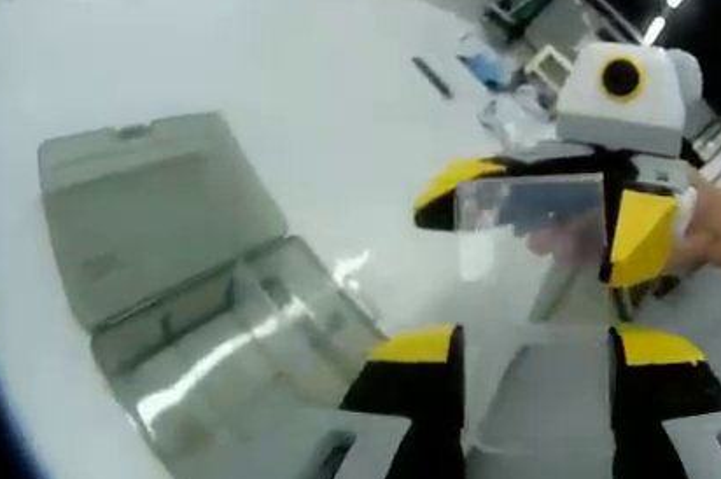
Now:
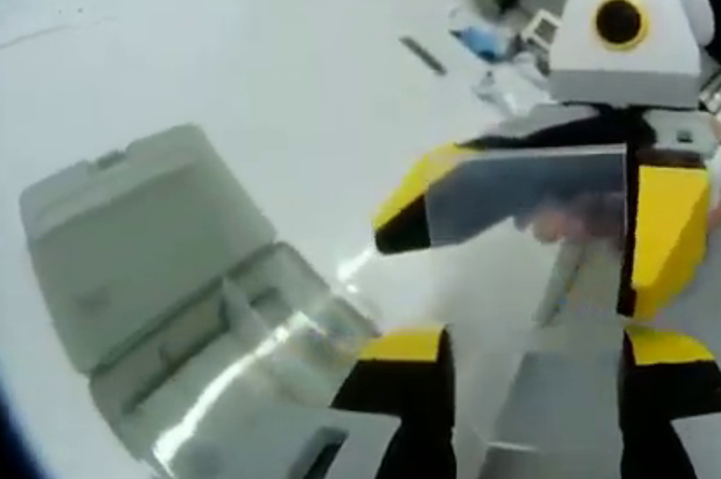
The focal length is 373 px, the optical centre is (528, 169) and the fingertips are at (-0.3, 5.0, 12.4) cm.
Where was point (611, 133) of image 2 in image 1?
[601, 166]
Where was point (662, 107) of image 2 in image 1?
[648, 153]
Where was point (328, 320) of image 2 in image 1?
[327, 313]
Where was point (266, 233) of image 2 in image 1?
[279, 225]
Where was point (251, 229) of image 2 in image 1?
[264, 220]
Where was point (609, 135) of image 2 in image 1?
[600, 167]
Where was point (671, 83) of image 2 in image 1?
[659, 134]
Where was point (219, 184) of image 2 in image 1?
[238, 173]
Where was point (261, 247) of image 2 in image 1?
[273, 238]
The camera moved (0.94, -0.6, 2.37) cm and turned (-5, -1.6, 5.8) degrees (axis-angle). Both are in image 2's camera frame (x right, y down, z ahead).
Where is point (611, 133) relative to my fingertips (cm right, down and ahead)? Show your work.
Same point in image 1: (601, 166)
Lens distortion: small
Without the rotation = (601, 166) rotated by (5, 1.6, -5.8) degrees = (610, 125)
Parallax in y = 125 - 133 = -8 px, too small to triangulate
Depth by eye ≈ 17.5 cm
Right of the camera = (x - centre x) × depth / focal length = (611 - 528) × 17.5 / 373 = 3.9 cm
Down from the camera = (y - centre y) × depth / focal length = (133 - 169) × 17.5 / 373 = -1.7 cm
From the fingertips = (right, down, depth) - fingertips = (3.9, -1.7, 17.5) - (-0.3, 5.0, 12.4) = (4.2, -6.7, 5.1) cm
If I closed now, would that point be between the fingertips? no
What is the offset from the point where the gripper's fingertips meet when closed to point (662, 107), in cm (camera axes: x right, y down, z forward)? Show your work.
Same point in image 1: (648, 153)
Lens distortion: small
Without the rotation = (648, 153) rotated by (5, 1.6, -5.8) degrees = (657, 107)
Parallax in x = 657 - 662 = -5 px, too small to triangulate
Depth by eye ≈ 17.8 cm
Right of the camera ≈ 6.8 cm
Down from the camera ≈ -3.1 cm
From the fingertips = (right, down, depth) - fingertips = (6.8, -3.1, 17.8) - (-0.3, 5.0, 12.4) = (7.1, -8.1, 5.4) cm
If I closed now, would that point be between the fingertips? no
